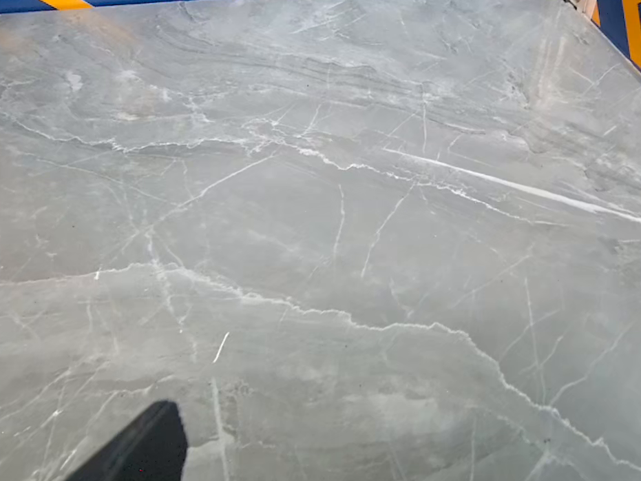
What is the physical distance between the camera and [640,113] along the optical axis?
0.852ft

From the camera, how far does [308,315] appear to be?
0.215m

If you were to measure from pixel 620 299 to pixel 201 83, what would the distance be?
280mm

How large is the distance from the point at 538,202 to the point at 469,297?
0.223 ft

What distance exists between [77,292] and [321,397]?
0.391 feet

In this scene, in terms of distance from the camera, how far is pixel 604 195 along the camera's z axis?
0.742ft

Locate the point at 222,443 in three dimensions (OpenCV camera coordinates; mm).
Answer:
(-32, 66, 192)

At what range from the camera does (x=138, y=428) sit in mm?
97

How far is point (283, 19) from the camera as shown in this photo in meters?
0.367

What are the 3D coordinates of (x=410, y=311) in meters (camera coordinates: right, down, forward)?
(0.041, 0.029, 0.208)

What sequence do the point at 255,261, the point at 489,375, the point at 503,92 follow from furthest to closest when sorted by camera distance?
the point at 503,92 → the point at 255,261 → the point at 489,375

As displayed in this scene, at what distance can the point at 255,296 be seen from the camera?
0.737 feet

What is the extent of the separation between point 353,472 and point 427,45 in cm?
26.7

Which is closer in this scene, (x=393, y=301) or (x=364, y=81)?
(x=393, y=301)

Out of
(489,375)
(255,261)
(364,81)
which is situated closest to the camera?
(489,375)

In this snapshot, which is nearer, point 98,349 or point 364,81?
point 98,349

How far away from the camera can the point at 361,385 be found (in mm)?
194

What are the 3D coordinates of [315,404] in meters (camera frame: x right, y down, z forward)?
(0.001, 0.057, 0.193)

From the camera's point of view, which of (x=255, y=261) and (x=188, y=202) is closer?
(x=255, y=261)

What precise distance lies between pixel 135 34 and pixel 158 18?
2.4 cm

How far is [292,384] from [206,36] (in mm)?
265

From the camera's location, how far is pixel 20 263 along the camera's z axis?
253 mm

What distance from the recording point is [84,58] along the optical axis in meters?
0.356
